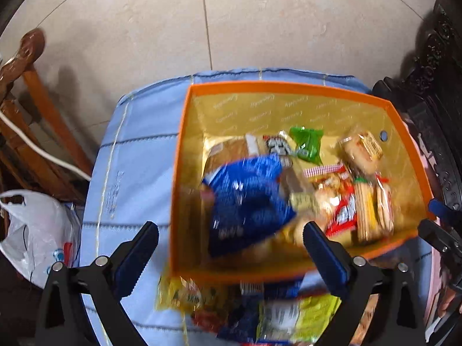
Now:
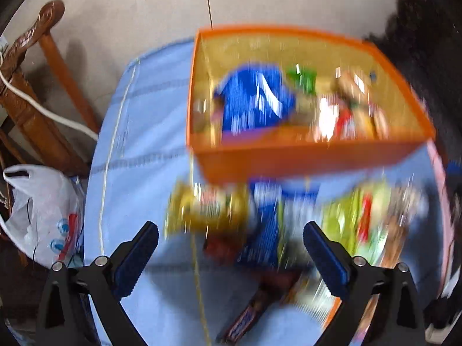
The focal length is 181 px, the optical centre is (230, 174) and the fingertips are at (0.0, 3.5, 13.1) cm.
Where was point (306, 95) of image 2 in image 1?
[308, 162]
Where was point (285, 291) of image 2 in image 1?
out of view
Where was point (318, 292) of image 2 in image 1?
out of view
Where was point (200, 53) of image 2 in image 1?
[192, 112]
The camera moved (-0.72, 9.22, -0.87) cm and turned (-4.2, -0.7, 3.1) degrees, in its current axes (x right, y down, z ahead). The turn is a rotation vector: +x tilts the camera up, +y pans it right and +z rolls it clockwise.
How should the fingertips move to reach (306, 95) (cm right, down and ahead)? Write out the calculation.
Same point in image 1: (308, 162)
Lens distortion: too large to triangulate
Depth by eye: about 26.9 cm
Right of the camera: about 13.0 cm
Down from the camera: about -13.6 cm
From the fingertips = (right, down, depth) - fingertips = (13.0, -13.6, 26.9) - (0.0, 3.5, 13.1) = (13.0, -17.1, 13.8) cm
If I closed now, would that point be between the fingertips? no
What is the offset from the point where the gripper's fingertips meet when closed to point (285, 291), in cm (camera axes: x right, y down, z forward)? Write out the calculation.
Same point in image 1: out of view, so can't triangulate
Depth by eye: about 17.9 cm
Right of the camera: about 6.8 cm
Down from the camera: about 14.3 cm
From the fingertips = (right, down, depth) - fingertips = (6.8, 14.3, 17.9) - (0.0, 3.5, 13.1) = (6.8, 10.8, 4.8) cm
If I closed now, would that point be between the fingertips? no
